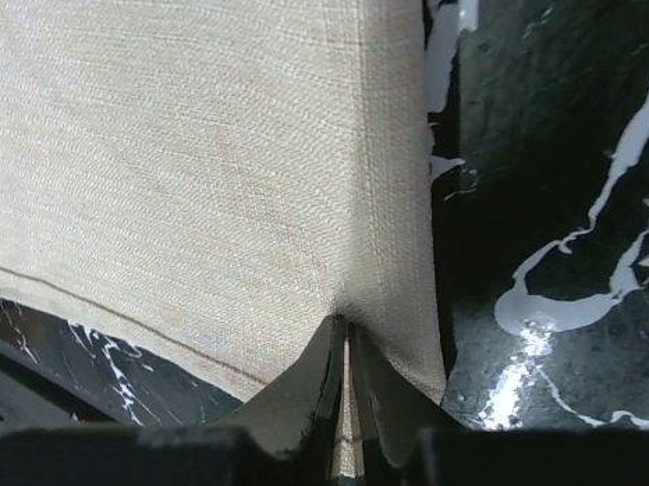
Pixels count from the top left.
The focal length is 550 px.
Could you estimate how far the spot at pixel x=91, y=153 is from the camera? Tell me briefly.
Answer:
It's 0.165 m away.
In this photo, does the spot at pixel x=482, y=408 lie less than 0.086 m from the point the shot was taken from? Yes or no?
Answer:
No
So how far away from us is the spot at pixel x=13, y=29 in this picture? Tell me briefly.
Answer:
It's 0.152 m away.
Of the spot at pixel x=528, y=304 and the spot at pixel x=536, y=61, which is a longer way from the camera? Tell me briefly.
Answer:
The spot at pixel x=528, y=304 is more distant.
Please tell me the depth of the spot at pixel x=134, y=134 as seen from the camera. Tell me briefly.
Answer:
Close to 0.149 m.
